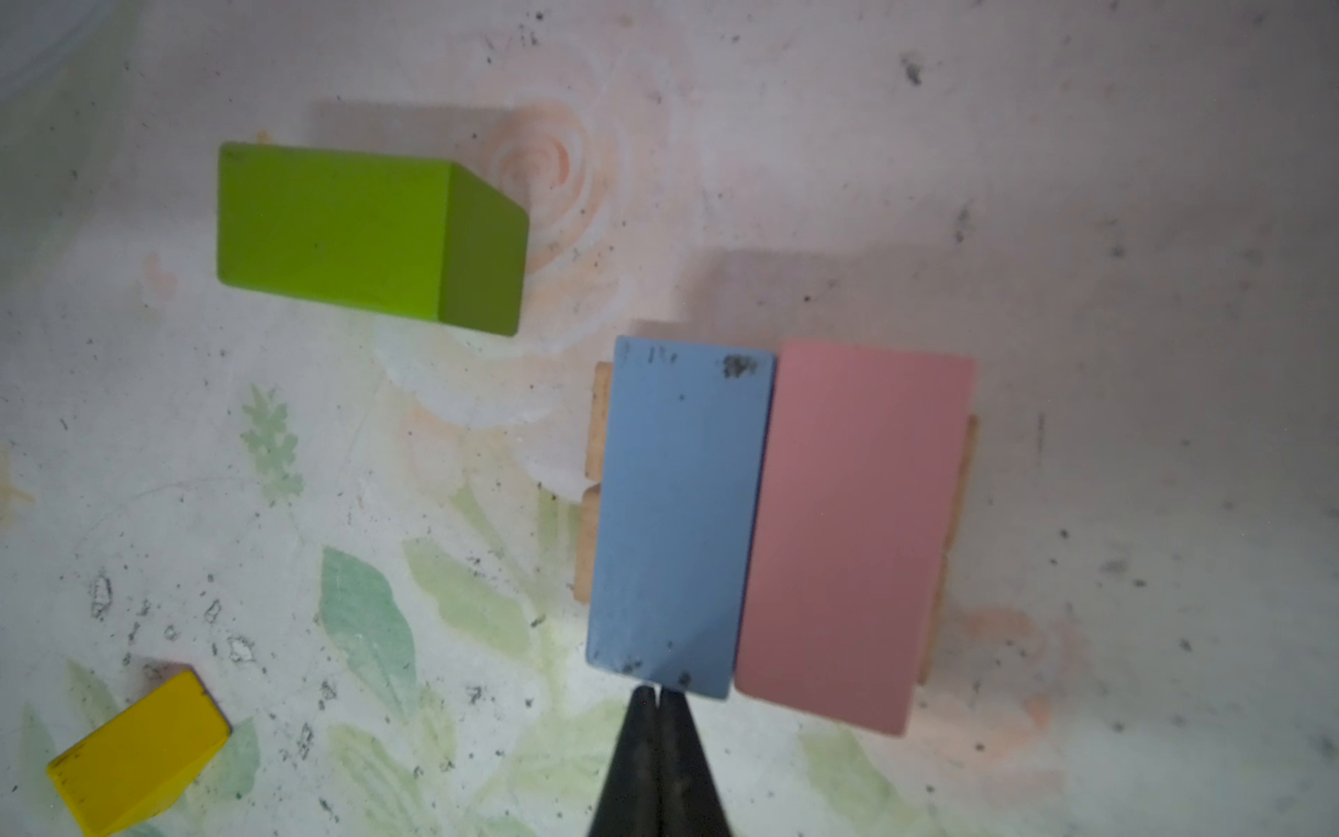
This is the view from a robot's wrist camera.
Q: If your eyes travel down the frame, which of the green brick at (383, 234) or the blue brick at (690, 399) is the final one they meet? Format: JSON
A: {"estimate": "the blue brick"}
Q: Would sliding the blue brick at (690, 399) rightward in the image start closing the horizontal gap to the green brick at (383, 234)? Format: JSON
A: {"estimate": "no"}
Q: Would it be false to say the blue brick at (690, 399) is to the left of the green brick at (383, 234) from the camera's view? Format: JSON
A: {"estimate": "yes"}
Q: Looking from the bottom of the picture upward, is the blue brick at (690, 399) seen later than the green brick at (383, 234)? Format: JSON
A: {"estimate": "no"}
